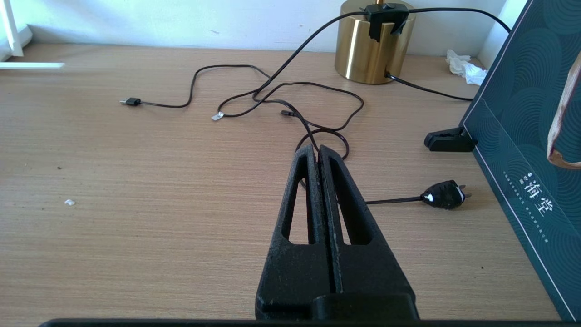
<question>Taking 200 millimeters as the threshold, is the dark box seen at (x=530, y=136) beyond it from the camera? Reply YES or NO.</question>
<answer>YES.</answer>
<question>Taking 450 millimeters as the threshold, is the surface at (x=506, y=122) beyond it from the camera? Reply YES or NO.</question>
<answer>NO.</answer>
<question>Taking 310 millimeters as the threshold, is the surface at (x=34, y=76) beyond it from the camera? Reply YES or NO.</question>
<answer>YES.</answer>
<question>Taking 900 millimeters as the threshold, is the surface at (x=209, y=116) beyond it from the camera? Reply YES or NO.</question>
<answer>NO.</answer>
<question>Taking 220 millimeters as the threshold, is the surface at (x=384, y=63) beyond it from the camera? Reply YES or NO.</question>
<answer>YES.</answer>
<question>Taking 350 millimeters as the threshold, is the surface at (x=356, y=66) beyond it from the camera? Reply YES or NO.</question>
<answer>YES.</answer>
